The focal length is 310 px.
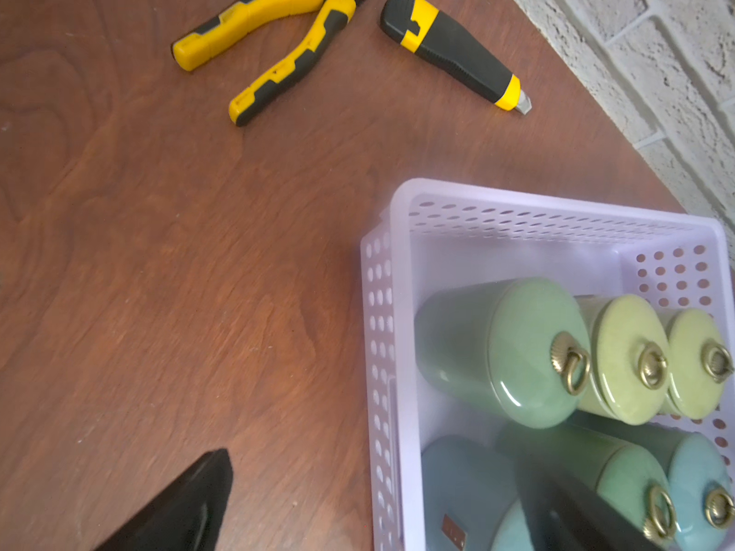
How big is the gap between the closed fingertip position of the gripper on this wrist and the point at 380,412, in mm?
107

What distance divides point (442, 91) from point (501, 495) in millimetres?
283

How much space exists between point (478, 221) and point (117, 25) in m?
0.247

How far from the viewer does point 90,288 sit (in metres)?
0.169

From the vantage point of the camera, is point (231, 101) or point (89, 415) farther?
point (231, 101)

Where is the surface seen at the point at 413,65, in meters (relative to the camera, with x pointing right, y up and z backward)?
(0.039, 0.164, -0.262)

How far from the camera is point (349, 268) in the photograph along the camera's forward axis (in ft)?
0.731

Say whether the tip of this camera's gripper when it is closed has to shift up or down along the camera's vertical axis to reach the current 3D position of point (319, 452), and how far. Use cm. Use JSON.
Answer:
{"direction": "down", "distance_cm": 5.7}

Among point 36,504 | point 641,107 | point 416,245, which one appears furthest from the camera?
point 641,107

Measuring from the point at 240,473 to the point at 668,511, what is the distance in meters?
0.258

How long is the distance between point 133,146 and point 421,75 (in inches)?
8.53

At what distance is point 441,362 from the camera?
0.204m

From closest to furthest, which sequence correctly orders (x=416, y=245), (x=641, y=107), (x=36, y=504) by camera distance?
(x=36, y=504), (x=416, y=245), (x=641, y=107)

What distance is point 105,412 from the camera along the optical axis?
0.165 meters

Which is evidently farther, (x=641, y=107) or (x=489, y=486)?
(x=641, y=107)

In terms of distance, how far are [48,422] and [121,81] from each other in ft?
0.578

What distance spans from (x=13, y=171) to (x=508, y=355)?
0.270 metres

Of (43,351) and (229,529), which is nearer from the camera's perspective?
(43,351)

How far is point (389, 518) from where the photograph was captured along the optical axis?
189mm

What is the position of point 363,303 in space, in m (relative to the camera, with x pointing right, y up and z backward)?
(-0.002, -0.019, -0.219)

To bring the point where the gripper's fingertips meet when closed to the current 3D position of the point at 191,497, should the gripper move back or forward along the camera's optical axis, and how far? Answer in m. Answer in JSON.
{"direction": "back", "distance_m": 0.025}

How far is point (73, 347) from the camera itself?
16.4 centimetres

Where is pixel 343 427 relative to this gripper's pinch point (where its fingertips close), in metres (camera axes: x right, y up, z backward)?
(-0.019, -0.045, -0.116)

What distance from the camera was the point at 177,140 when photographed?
19.1 centimetres

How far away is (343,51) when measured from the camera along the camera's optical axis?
0.781 ft

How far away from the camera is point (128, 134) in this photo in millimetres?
182

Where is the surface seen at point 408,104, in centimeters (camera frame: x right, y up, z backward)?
(3.4, 13.2, -25.6)
